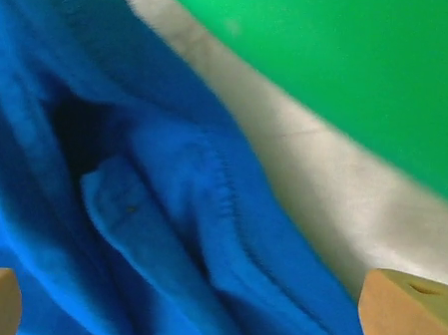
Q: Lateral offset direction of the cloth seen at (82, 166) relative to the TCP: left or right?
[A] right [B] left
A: B
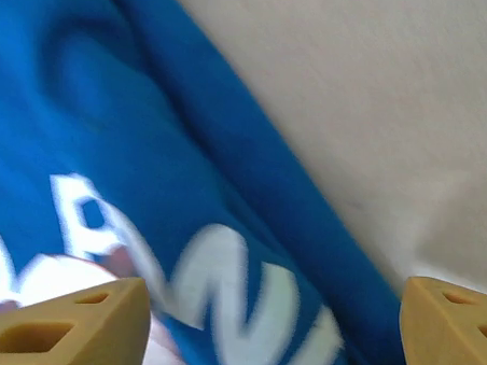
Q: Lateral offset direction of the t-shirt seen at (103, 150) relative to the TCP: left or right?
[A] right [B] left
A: B
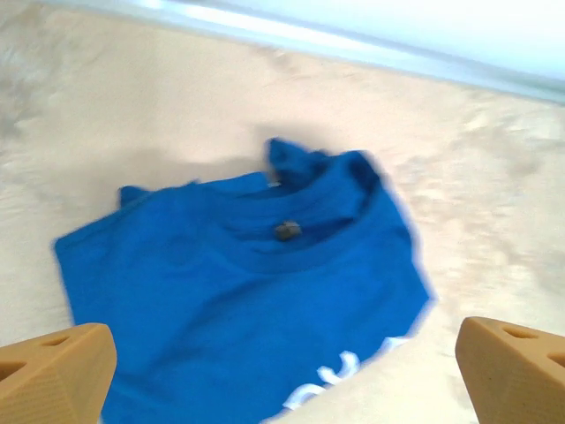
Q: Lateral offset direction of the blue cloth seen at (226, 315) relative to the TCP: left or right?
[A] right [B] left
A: B
